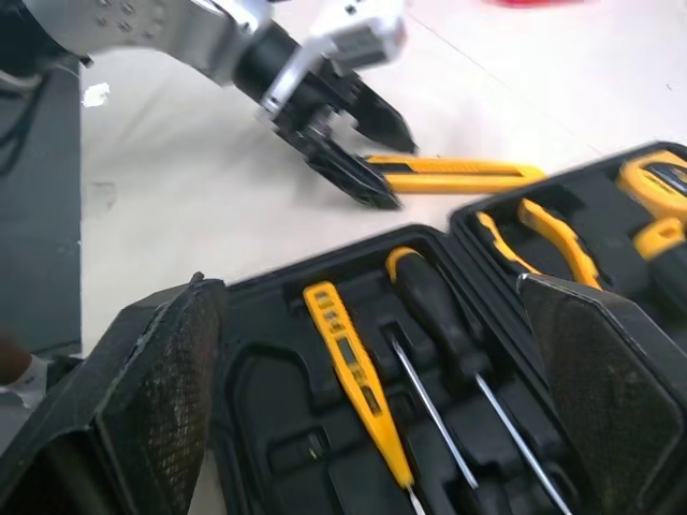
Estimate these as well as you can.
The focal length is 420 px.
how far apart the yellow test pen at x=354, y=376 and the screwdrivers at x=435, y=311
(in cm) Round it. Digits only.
5
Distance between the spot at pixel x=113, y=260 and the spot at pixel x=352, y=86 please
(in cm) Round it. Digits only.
20
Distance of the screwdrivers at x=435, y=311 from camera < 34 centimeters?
Yes
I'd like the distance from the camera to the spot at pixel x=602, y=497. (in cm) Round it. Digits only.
7
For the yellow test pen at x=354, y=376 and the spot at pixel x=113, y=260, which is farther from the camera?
spot at pixel x=113, y=260
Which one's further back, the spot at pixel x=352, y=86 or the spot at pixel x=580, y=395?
spot at pixel x=352, y=86
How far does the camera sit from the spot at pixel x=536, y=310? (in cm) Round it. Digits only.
9
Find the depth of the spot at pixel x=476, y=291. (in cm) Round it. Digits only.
22
